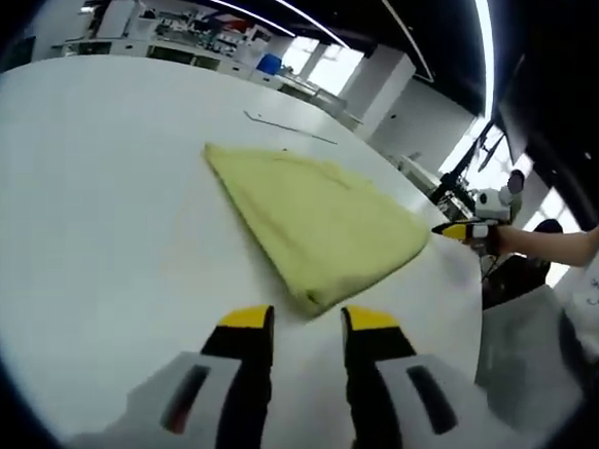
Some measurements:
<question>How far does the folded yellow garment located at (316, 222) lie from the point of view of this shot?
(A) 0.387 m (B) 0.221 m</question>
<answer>(B) 0.221 m</answer>
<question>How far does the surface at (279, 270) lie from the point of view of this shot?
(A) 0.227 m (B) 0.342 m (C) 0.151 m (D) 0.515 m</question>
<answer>(C) 0.151 m</answer>
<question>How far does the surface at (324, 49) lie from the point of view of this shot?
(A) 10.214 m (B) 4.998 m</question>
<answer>(B) 4.998 m</answer>
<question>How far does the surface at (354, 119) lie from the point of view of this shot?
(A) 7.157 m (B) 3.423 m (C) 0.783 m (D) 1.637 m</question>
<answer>(B) 3.423 m</answer>
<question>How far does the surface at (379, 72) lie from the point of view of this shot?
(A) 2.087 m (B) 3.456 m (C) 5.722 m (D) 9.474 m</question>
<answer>(B) 3.456 m</answer>
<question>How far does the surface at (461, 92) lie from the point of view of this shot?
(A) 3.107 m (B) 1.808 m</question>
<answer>(A) 3.107 m</answer>
